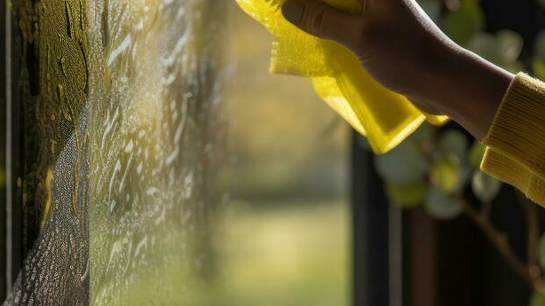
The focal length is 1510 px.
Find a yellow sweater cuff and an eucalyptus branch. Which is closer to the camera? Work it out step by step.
Yellow sweater cuff: at (524, 130), depth ≈ 115.0 cm
Eucalyptus branch: at (501, 244), depth ≈ 169.2 cm
Comparison: 115.0 < 169.2
Answer: yellow sweater cuff
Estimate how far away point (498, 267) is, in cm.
186.6
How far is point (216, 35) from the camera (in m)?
1.476
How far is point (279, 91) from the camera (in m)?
1.663
